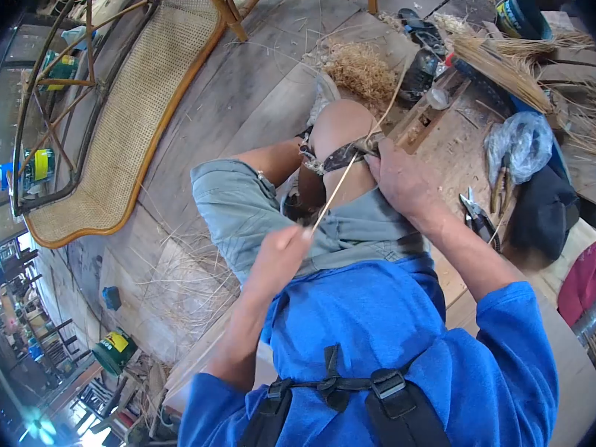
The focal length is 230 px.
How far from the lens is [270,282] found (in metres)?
0.291

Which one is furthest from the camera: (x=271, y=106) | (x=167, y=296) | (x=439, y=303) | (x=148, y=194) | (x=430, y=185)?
(x=167, y=296)

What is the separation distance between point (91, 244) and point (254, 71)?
4.724ft

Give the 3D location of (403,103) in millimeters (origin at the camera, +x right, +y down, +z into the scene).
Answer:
(342, -394, 614)

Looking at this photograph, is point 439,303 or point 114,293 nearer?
point 439,303

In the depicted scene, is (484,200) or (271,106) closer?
(484,200)

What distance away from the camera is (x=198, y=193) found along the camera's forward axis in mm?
416

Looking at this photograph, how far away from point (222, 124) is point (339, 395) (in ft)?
2.680

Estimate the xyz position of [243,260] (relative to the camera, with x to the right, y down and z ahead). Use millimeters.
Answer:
(-99, 67, 407)

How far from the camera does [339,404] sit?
16.5cm

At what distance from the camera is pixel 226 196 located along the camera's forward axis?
404 mm

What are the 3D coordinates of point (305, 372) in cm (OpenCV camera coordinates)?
(0.9, 17.0, 22.2)

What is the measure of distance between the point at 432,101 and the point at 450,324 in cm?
55.1

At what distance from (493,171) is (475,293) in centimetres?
32.0

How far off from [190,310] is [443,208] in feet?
3.622

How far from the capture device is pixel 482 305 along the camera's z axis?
216 millimetres

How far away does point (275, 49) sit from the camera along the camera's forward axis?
2.053ft

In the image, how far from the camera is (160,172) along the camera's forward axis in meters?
0.808

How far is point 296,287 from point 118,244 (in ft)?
3.786

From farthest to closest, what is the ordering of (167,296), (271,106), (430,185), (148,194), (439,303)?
(167,296) > (148,194) > (271,106) > (439,303) > (430,185)

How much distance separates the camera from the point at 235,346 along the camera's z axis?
0.975 ft

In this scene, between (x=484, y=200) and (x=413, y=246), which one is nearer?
(x=413, y=246)

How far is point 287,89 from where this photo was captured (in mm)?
674
